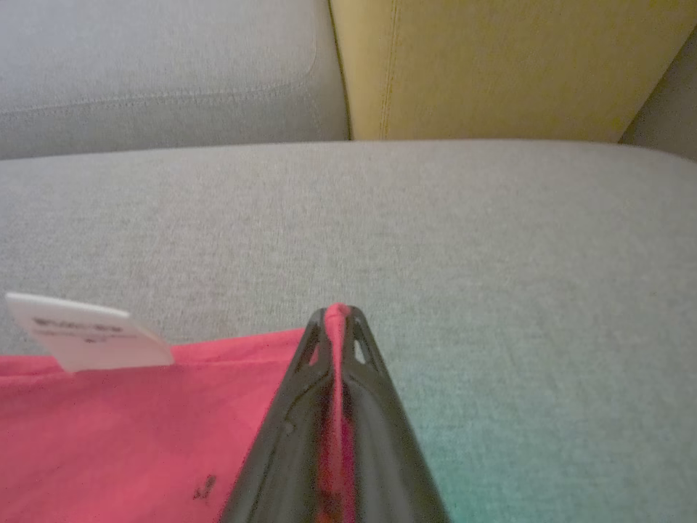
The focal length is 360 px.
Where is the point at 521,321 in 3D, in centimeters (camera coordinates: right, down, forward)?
(8.0, 2.8, 16.7)

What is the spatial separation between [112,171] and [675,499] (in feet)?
1.127

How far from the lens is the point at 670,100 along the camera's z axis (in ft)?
1.239

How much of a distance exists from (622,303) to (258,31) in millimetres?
462

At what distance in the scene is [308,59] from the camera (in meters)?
0.435

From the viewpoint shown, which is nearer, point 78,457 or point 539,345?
point 78,457

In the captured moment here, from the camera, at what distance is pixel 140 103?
1.244ft

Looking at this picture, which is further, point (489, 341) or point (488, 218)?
point (488, 218)

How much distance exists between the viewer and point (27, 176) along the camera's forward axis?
0.242 metres

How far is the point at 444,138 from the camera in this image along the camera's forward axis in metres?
0.390

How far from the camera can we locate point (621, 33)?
0.323 m

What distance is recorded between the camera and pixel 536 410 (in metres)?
0.141

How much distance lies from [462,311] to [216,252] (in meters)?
0.127

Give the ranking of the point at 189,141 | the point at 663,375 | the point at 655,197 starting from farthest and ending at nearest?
the point at 189,141 → the point at 655,197 → the point at 663,375

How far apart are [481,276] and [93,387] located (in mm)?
184

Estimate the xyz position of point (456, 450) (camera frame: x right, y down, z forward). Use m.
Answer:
(0.040, 0.071, 0.130)

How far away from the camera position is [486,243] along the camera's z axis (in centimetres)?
19.9

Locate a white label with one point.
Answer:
(85,333)
